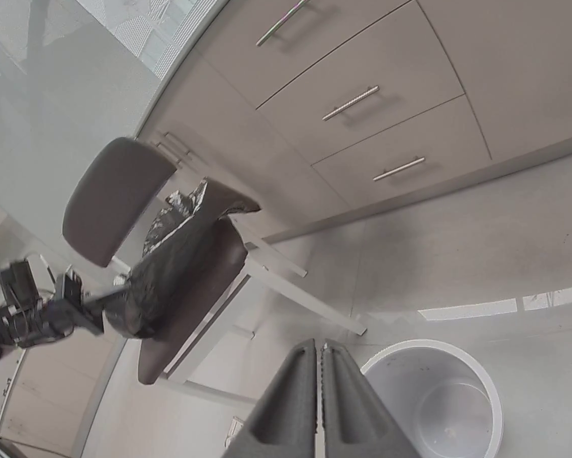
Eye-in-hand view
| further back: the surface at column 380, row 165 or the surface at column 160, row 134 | The surface at column 160, row 134. |
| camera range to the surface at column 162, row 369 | 475 mm. |
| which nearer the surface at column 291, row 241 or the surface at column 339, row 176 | The surface at column 339, row 176. |
